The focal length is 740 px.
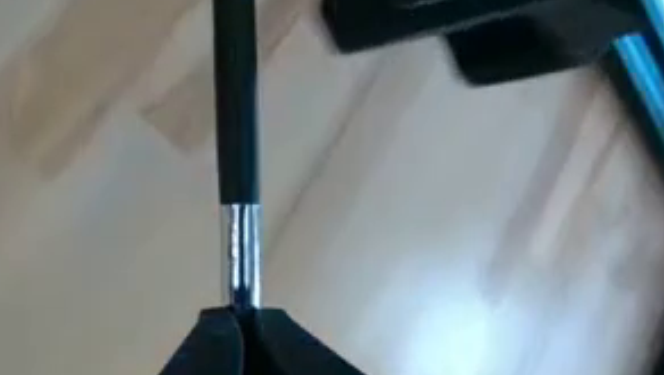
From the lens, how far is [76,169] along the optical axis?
0.28m

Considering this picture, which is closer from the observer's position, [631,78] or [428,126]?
[428,126]

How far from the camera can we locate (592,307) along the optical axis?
1.792ft

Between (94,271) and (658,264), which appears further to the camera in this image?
(658,264)

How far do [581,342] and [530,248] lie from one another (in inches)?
3.39

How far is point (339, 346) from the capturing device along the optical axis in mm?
374

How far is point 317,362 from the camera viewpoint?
0.281ft

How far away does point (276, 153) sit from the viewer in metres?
0.35

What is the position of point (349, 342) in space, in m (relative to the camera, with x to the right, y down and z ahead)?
(0.007, 0.078, 0.378)

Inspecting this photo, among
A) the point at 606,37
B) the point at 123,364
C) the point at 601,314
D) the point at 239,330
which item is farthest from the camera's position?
the point at 601,314

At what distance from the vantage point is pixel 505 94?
0.48m

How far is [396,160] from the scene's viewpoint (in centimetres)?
41.0

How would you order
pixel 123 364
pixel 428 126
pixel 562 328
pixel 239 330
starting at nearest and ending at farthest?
pixel 239 330 < pixel 123 364 < pixel 428 126 < pixel 562 328

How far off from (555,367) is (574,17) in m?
0.38

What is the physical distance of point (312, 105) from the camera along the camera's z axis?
36.8 centimetres

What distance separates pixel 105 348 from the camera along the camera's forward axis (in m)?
0.28

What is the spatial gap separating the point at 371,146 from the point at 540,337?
19.2 cm

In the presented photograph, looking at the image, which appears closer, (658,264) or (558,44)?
(558,44)

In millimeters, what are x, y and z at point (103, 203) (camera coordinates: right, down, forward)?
(-91, 6, 284)

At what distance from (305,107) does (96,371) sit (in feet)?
0.53

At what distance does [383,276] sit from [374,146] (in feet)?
0.22

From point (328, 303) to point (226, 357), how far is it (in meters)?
0.29

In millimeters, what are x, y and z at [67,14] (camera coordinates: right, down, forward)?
(-102, -67, 276)
